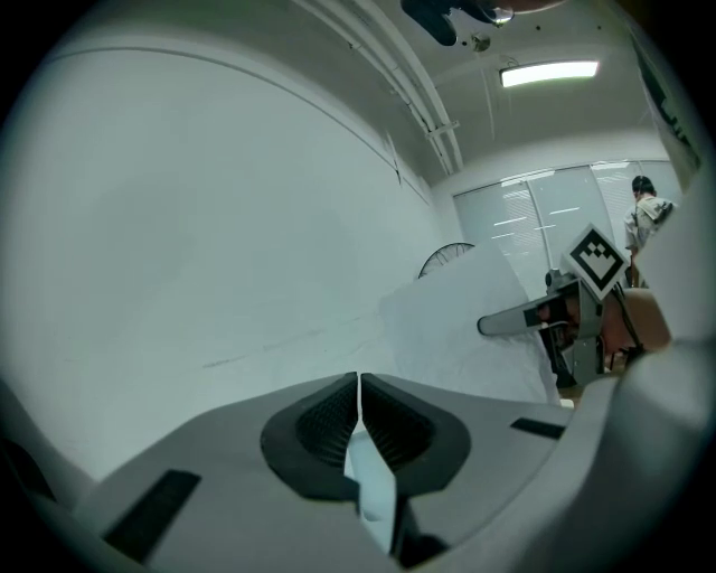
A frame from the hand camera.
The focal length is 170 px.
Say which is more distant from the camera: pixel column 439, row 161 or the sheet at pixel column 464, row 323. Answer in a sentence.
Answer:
Between pixel column 439, row 161 and the sheet at pixel column 464, row 323, the more distant from the lens is pixel column 439, row 161.
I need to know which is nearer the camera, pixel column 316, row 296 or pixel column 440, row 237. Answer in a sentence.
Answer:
Of pixel column 316, row 296 and pixel column 440, row 237, the camera is closer to pixel column 316, row 296.
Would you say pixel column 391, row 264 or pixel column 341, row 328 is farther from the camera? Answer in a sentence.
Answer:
From the camera's viewpoint, the farther of pixel column 391, row 264 and pixel column 341, row 328 is pixel column 391, row 264.
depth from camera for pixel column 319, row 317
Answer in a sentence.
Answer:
From the look of it, pixel column 319, row 317 is 52.3 centimeters from the camera.
